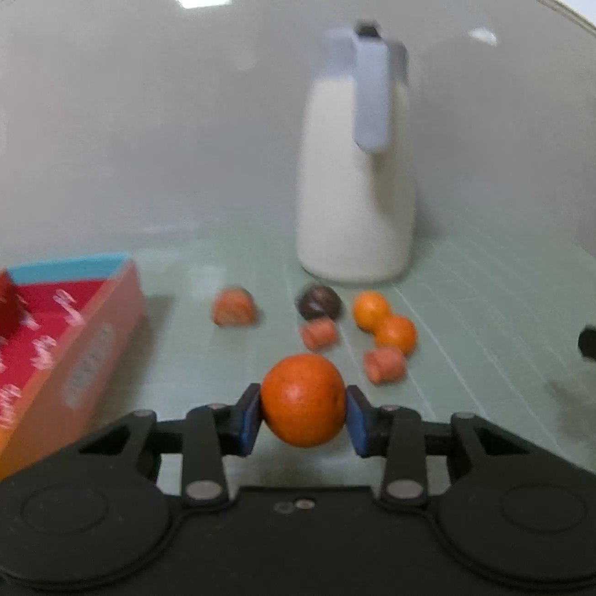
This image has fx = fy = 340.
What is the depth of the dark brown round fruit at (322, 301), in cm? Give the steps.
True span ≈ 3.8 cm
Edges: (296, 302), (341, 301)
Apparent span = √((341 - 296)² + (302 - 301)²) = 45 px
Distance from the camera = focal length · true span / apparent span = 340 · 3.8 / 45 = 28.7 cm
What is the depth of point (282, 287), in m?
0.345
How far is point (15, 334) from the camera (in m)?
0.245
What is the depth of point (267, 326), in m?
0.280
